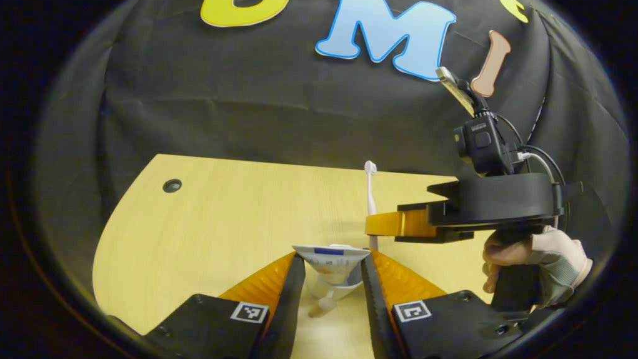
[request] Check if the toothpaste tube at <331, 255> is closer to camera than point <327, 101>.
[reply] yep
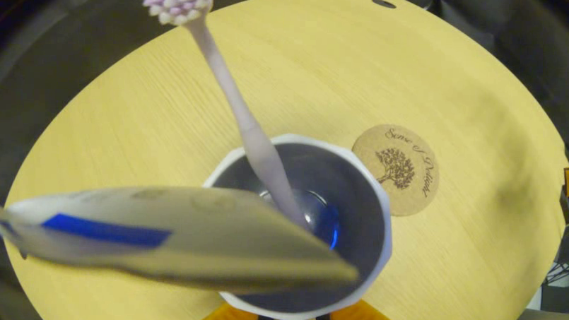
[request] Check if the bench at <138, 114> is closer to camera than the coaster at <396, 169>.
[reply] nope
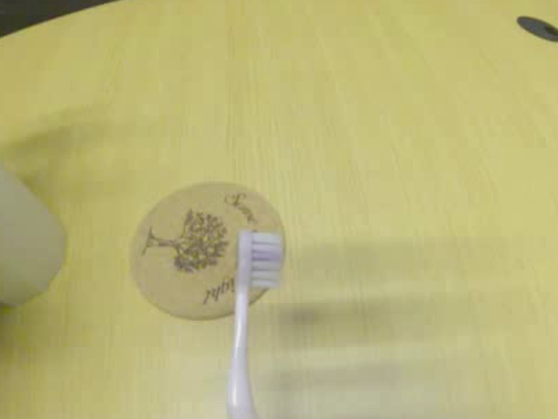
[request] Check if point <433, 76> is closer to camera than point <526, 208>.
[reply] nope
